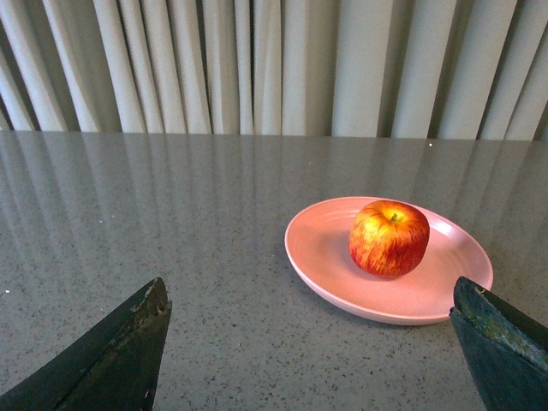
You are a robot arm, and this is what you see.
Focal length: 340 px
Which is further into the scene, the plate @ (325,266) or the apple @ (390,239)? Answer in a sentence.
Between the plate @ (325,266) and the apple @ (390,239), the more distant from the lens is the plate.
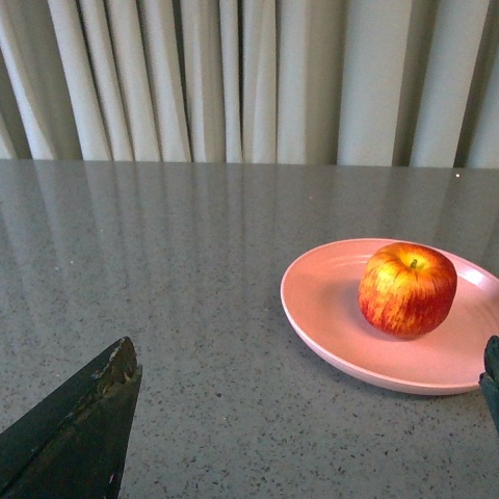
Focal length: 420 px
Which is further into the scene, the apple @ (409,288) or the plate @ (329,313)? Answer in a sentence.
Between the apple @ (409,288) and the plate @ (329,313), the more distant from the lens is the plate.
